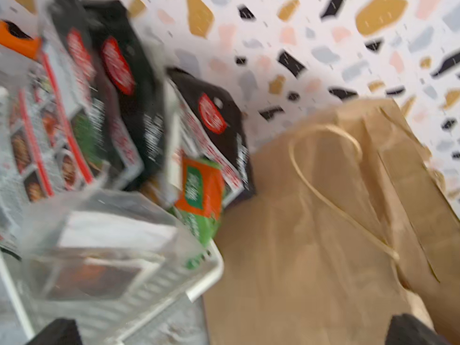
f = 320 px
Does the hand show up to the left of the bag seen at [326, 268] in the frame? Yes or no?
Yes
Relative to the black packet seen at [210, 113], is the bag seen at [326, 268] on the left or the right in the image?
Right
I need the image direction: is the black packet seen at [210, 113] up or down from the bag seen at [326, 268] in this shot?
Up
